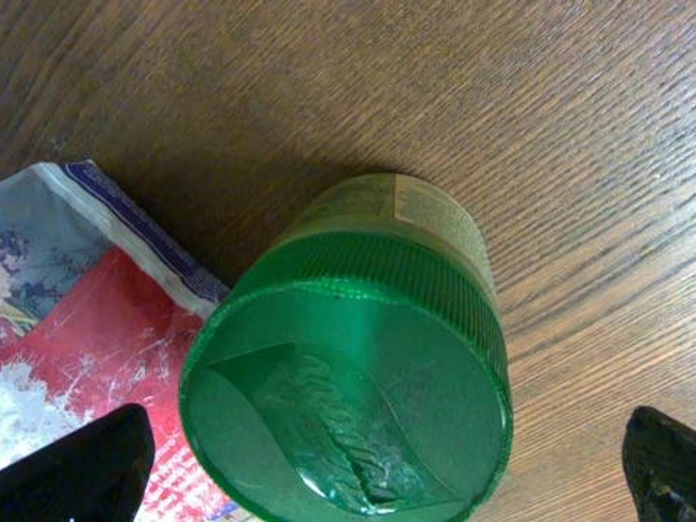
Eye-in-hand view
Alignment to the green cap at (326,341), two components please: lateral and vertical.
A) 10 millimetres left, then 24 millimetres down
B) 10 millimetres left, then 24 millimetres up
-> B
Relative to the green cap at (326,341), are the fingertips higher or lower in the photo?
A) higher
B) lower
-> B
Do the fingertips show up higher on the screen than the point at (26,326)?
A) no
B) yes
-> A
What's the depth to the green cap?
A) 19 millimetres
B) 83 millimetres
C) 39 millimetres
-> B
